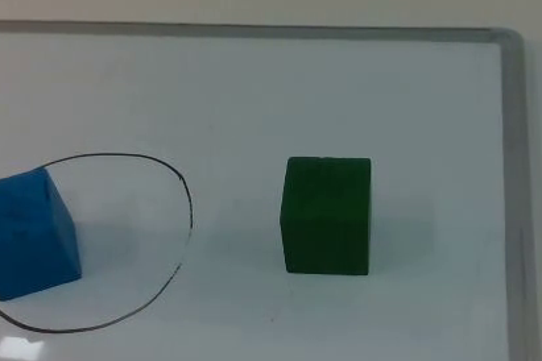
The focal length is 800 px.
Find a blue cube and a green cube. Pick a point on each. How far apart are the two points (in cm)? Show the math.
Blue cube: at (19, 236), depth ≈ 43.8 cm
Green cube: at (323, 220), depth ≈ 42.9 cm
Gap across the image ≈ 16.5 cm
Depth gap = 43.8 − 42.9 = 0.9 cm
Total distance = √(gap across the image² + depth gap²) = √(16.5² + 0.9²) = 16.5 cm
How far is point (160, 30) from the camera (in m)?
0.64
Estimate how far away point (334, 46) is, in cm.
60.9
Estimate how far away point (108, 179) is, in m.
0.53
